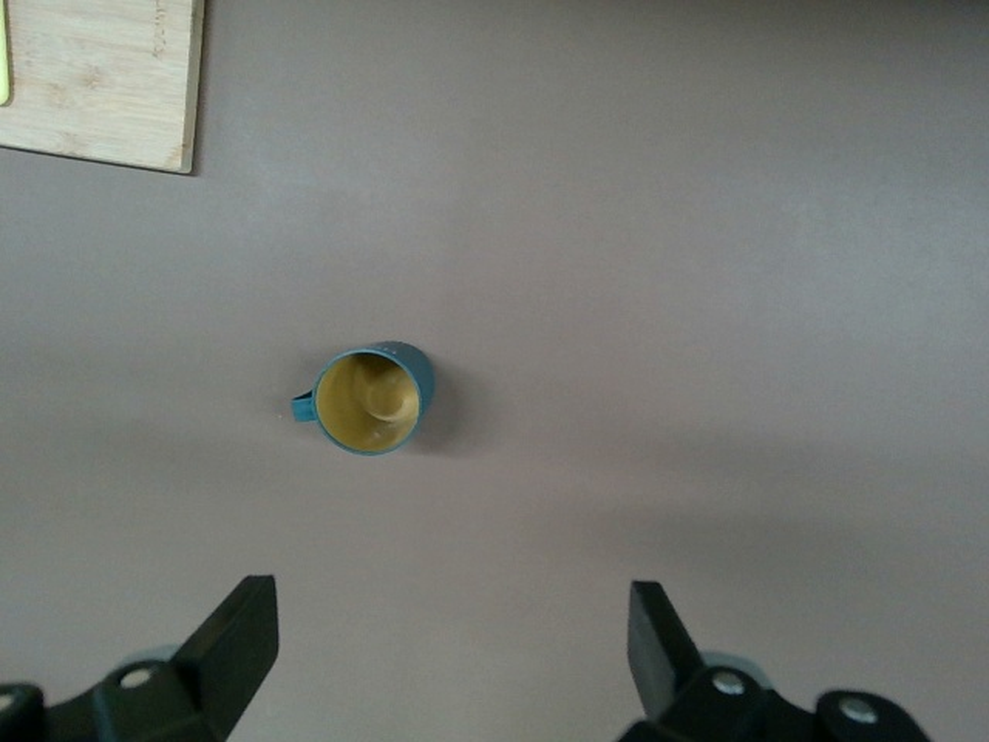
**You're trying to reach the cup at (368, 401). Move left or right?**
Left

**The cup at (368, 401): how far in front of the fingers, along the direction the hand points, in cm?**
About 38.8cm

